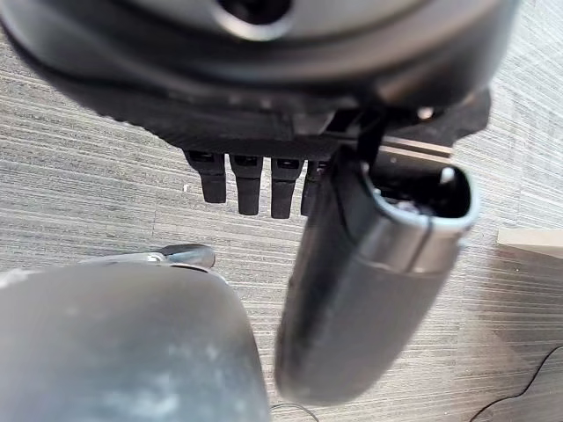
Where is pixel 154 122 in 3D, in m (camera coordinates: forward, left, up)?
(0.060, 0.031, 0.022)

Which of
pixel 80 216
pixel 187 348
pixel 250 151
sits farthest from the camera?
pixel 80 216

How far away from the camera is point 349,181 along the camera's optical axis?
61 mm

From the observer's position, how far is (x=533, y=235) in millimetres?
876

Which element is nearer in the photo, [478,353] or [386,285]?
[386,285]

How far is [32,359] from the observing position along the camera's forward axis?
0.337ft

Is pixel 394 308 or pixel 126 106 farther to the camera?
pixel 394 308

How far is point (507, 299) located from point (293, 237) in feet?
2.70

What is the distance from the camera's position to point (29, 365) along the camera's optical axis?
0.329 ft

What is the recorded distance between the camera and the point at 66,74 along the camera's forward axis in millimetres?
46

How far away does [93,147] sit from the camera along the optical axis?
0.54 m

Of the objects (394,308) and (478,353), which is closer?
(394,308)

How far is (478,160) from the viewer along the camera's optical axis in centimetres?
90.6

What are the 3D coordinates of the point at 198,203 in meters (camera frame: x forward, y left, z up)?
(0.599, 0.213, 0.041)

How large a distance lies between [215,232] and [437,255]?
585mm

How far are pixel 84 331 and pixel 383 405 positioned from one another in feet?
2.81

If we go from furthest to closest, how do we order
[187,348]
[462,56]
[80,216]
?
[80,216] > [187,348] > [462,56]

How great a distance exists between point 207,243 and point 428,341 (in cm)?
71.0

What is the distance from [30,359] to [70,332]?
16 millimetres

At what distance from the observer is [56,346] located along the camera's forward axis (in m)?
0.11

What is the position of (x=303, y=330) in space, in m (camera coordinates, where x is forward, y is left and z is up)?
(0.089, -0.003, -0.036)

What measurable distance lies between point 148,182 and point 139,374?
54.3 cm

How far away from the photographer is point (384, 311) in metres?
0.08
